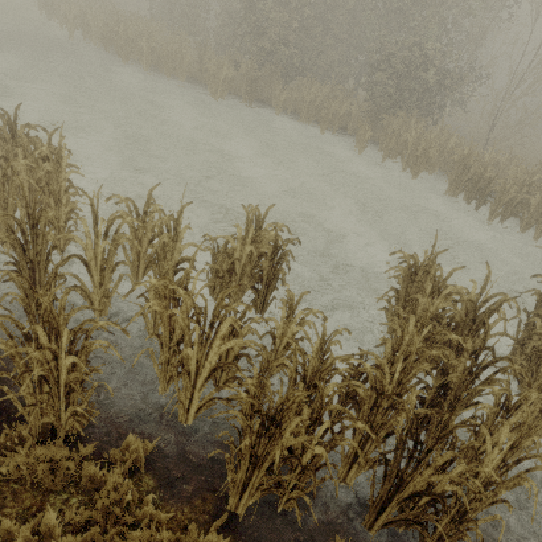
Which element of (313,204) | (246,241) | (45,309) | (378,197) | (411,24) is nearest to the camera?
(45,309)

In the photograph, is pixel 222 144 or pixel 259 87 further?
pixel 259 87

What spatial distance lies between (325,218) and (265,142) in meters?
6.33

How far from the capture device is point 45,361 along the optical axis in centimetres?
380

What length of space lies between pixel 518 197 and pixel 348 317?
9.92 metres

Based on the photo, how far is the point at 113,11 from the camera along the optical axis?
26.0 meters

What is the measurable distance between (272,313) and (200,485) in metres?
3.53

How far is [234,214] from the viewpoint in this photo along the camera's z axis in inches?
417

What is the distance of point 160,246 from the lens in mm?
6354

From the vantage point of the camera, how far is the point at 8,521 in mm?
3491

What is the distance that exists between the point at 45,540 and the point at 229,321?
2.51 meters

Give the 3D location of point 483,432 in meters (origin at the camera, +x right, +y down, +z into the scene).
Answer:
(2.42, 1.86, 4.67)

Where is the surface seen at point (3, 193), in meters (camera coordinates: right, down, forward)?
(-4.10, -1.16, 6.63)

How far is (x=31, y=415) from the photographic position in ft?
13.7

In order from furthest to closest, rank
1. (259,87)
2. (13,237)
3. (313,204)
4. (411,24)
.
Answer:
1. (259,87)
2. (411,24)
3. (313,204)
4. (13,237)

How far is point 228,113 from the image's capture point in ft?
62.4

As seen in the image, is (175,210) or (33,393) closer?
(33,393)

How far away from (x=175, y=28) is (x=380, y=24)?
13.6m

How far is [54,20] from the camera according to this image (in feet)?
91.6

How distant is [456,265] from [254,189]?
5919mm

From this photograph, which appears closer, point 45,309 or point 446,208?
point 45,309

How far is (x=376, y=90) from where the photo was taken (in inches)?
816

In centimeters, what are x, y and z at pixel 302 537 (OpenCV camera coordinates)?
(32, 273, 413)
